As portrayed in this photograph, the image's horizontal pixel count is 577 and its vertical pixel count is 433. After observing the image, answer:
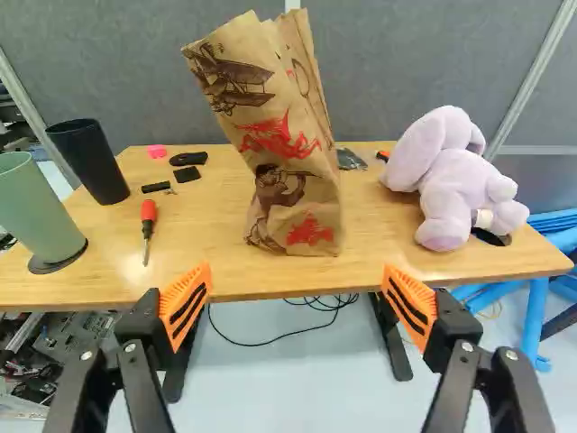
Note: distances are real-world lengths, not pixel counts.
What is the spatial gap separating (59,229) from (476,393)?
130.9 centimetres

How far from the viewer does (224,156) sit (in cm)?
69.5

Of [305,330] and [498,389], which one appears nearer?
[498,389]

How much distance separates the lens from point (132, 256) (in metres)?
0.38

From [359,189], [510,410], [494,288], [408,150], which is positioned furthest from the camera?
[494,288]

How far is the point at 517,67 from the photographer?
73.4 centimetres

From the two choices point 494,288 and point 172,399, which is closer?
point 172,399

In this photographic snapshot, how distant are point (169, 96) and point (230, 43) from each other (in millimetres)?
684

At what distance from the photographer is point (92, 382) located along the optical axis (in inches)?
3.65

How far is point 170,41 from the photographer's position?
62.3cm

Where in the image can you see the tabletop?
[212,258]

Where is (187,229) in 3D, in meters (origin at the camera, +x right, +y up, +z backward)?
(-0.218, -0.010, -0.434)

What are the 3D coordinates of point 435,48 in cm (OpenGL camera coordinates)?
(45.2, 57.0, -68.0)

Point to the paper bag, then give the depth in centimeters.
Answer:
[293,170], 27.8 centimeters

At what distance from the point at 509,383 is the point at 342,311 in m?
1.02

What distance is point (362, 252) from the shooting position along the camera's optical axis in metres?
0.39

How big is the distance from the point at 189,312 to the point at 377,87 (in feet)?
2.89

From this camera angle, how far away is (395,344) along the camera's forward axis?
0.87 metres

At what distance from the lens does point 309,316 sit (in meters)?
1.02
